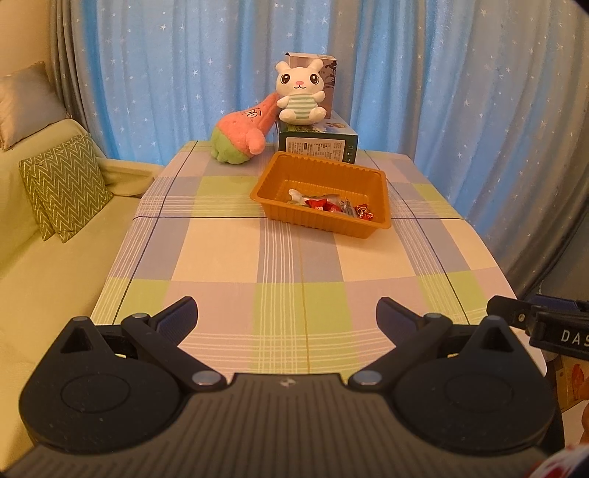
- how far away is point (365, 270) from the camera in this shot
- That's 48.3 centimeters.
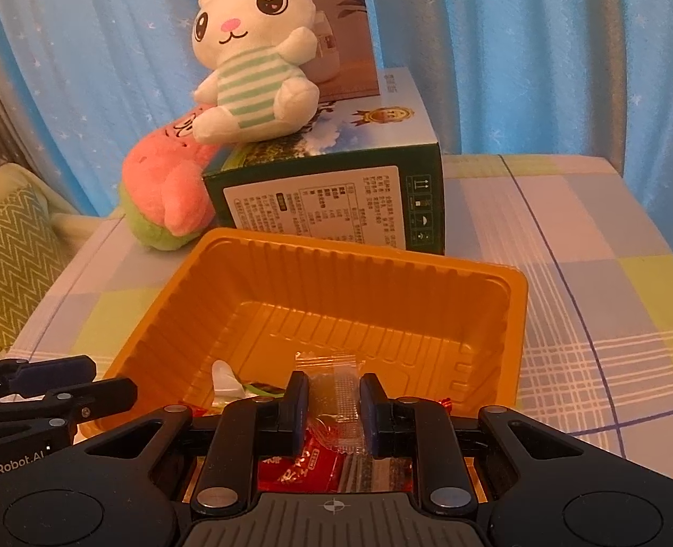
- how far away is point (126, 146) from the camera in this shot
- That's 92.7 centimeters.
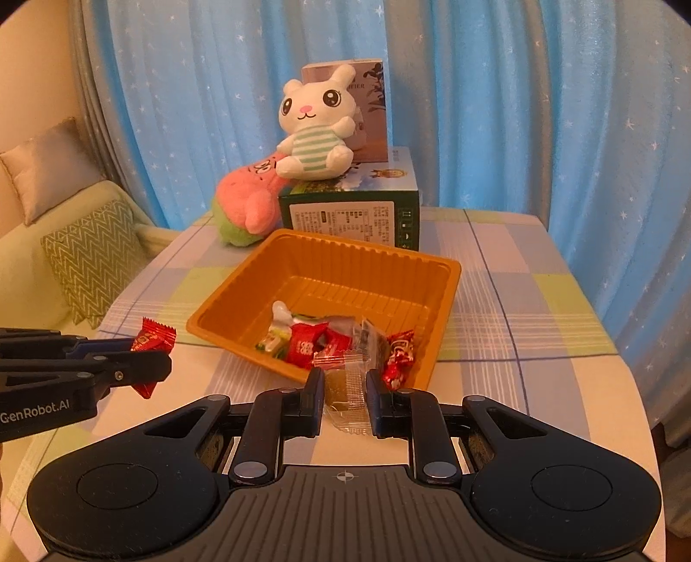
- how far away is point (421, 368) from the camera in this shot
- That's 28.0 centimeters.
